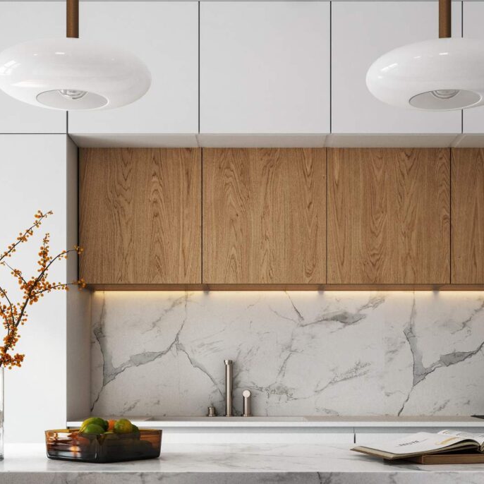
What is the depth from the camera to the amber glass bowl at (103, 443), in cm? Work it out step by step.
Edges: (45, 445), (161, 446)
Real size across the view: about 27.9 cm
Size in pixels = sqrt((161 - 45)^2 + (446 - 445)^2) = 116 px
Focal length: about 750 px
Depth = focal length * real size / size in pixels = 750 * 27.9 / 116 = 180.4 cm
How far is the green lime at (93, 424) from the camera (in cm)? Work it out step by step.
Edges: (81, 423), (108, 427)
Real size across the view: about 6.6 cm
Size in pixels = sqrt((108 - 81)^2 + (427 - 423)^2) = 27 px
Depth = focal length * real size / size in pixels = 750 * 6.6 / 27 = 183.3 cm
